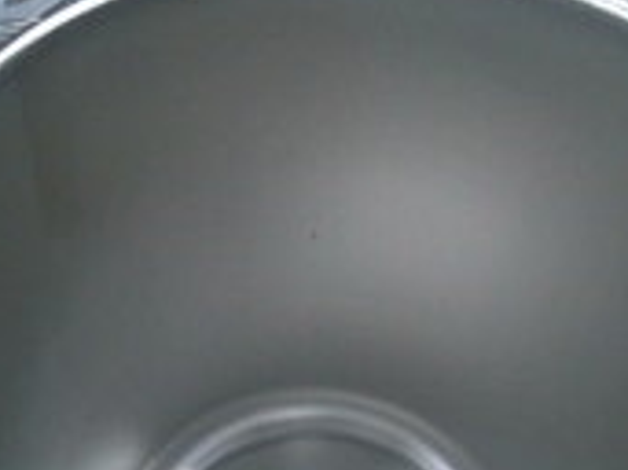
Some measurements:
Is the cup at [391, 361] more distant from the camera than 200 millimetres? No.
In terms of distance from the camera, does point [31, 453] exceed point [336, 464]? No.
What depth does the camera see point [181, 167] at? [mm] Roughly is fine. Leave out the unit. 104
